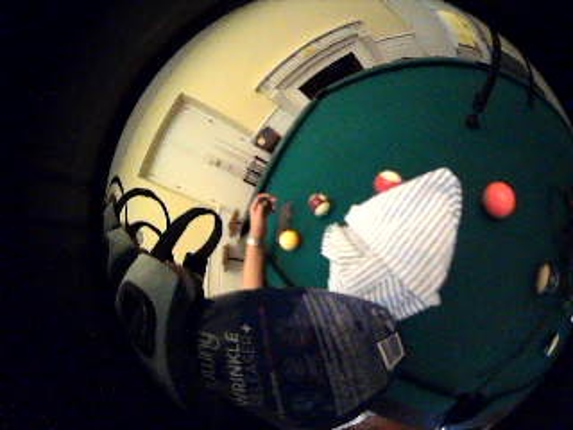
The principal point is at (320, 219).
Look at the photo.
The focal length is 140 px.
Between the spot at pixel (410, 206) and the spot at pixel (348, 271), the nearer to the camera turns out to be the spot at pixel (410, 206).
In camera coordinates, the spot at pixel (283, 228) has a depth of fifty-two centimetres.
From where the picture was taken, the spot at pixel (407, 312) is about seventeen centimetres away.
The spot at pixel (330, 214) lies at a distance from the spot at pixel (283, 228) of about twenty-two centimetres.
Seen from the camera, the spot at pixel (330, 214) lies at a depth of thirty-eight centimetres.
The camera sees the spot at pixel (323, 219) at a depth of thirty-nine centimetres.
